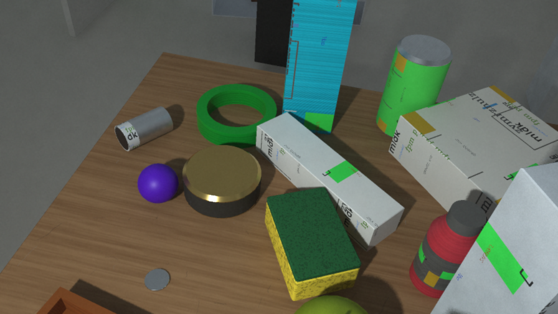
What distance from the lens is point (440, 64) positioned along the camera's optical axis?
1.759 feet

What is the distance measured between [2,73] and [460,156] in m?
2.035

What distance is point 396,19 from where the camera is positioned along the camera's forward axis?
2.593 m

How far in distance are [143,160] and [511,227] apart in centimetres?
40.8

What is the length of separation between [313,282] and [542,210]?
0.219 meters

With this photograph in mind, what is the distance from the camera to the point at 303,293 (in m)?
0.435

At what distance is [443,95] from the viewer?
83.27 inches

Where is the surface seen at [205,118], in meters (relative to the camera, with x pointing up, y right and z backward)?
(0.047, -0.090, -0.584)

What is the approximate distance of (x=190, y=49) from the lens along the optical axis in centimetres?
222.4

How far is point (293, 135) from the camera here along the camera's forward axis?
0.550 meters

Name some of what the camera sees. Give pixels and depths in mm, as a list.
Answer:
- box (332,174): 510 mm
- can (413,79): 551 mm

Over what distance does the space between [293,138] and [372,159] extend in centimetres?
11.1

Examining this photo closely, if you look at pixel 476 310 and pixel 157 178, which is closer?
pixel 476 310

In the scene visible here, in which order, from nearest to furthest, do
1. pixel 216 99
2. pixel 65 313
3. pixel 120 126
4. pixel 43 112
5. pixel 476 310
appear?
1. pixel 476 310
2. pixel 65 313
3. pixel 120 126
4. pixel 216 99
5. pixel 43 112

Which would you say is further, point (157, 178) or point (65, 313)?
point (157, 178)

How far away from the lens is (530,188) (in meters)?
0.265

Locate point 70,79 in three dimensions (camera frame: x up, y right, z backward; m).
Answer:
(0.327, -0.880, -1.990)

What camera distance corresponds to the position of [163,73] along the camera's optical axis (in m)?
0.686
